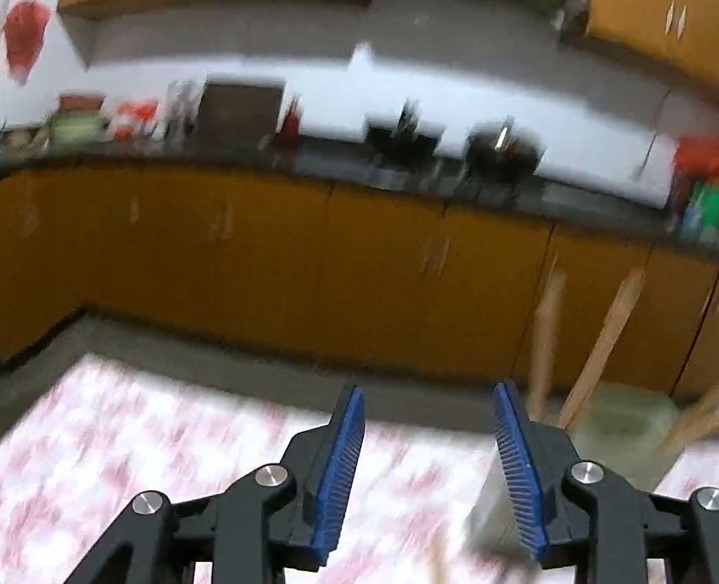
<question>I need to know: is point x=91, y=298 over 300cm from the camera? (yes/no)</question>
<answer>no</answer>
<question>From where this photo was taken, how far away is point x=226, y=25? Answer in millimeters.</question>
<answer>1731mm</answer>
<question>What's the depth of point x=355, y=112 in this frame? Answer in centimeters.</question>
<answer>181cm</answer>
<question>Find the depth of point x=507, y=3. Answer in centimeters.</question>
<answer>149cm</answer>
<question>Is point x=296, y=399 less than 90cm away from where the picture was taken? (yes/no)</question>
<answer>no</answer>
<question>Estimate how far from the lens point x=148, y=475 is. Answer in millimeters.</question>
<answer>332mm</answer>
